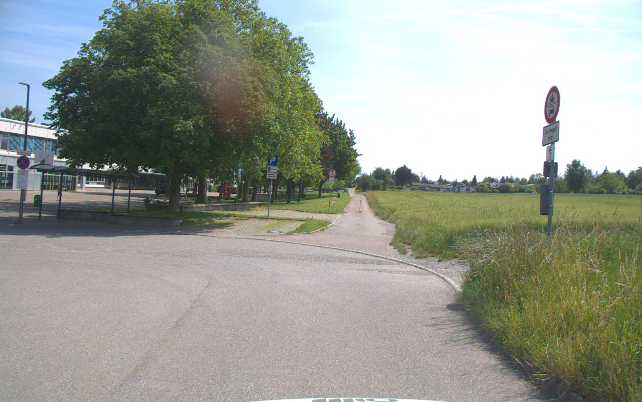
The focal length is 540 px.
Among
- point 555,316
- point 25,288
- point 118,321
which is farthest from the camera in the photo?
point 25,288

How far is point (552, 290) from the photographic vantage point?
543 cm

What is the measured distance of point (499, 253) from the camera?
22.9 ft

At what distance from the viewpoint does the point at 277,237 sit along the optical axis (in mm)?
22517

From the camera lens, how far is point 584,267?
5.54m

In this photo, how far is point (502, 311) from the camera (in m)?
6.02

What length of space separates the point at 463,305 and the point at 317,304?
7.10 feet

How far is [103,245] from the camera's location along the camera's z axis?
1760cm

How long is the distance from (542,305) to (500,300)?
1.19 meters

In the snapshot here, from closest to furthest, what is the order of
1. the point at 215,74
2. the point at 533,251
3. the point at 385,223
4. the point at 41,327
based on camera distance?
the point at 41,327
the point at 533,251
the point at 215,74
the point at 385,223

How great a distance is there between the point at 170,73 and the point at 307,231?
348 inches

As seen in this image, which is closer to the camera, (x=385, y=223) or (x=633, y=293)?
(x=633, y=293)

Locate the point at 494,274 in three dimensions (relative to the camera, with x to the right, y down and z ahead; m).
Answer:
(2.21, 0.96, 7.10)

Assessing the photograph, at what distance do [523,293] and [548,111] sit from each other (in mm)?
4642

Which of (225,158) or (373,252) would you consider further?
(225,158)

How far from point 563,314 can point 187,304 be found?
17.0 ft

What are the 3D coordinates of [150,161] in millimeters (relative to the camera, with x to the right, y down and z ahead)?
(-7893, -1535, 24311)

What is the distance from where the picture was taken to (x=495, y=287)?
6.99 meters

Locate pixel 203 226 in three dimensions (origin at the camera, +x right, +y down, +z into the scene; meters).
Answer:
(-5.81, 1.31, 25.55)

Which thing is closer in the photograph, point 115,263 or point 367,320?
point 367,320

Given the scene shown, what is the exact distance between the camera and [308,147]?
164ft

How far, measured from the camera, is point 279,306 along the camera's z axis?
7903 mm

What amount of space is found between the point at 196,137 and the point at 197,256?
9.43 meters
